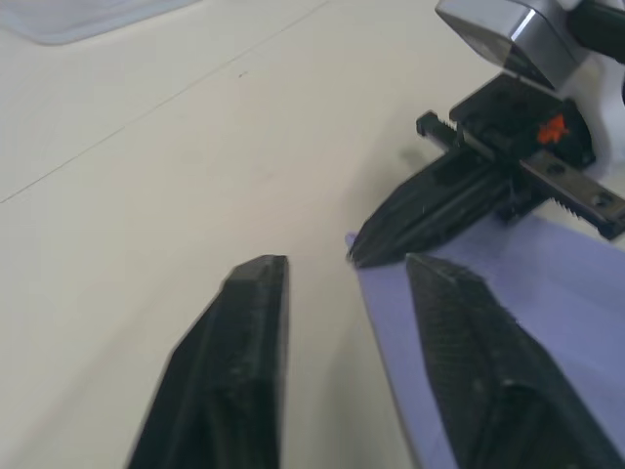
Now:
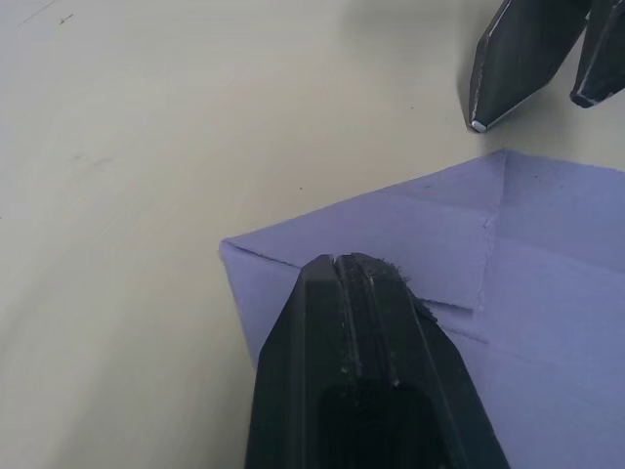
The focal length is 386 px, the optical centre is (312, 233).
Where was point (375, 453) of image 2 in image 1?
on the gripper
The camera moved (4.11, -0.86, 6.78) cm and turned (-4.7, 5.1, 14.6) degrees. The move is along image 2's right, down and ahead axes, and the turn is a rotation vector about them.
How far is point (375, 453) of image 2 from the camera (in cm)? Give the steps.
In image 1: it moves with the camera, so can't triangulate
Depth ≈ 5.4 cm
